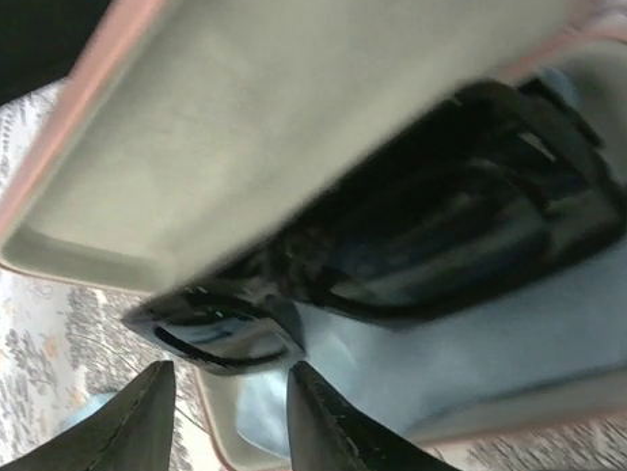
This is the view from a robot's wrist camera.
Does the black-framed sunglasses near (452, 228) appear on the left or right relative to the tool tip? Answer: right
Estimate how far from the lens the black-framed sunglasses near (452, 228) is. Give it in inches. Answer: 4.2
